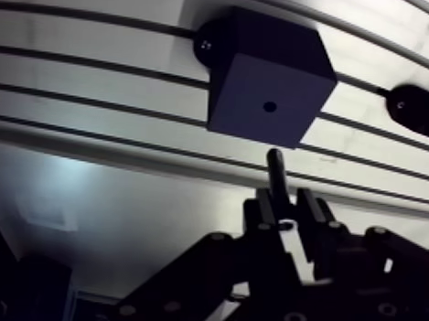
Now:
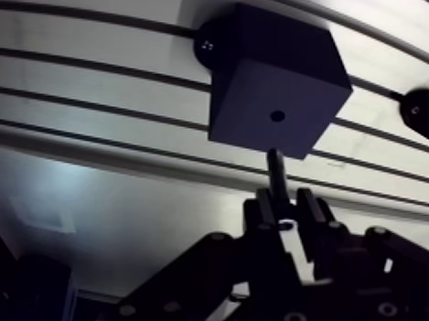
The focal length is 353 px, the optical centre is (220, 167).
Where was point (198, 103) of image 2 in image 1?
[198, 101]
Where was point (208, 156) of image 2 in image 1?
[208, 153]
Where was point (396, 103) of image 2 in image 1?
[383, 99]
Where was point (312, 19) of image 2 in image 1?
[301, 21]
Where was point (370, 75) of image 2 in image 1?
[357, 72]
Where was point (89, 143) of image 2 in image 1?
[93, 139]
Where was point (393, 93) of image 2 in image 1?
[380, 89]
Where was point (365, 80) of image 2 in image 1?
[351, 77]
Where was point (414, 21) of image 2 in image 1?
[396, 20]
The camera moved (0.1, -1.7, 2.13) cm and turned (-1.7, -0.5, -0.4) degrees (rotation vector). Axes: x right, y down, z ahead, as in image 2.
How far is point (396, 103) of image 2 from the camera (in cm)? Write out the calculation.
Match in image 1: (383, 99)
Lens distortion: too large to triangulate
Depth ≈ 29.9 cm
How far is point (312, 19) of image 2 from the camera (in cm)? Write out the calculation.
Match in image 1: (301, 21)
Lens distortion: too large to triangulate
Depth ≈ 23.7 cm
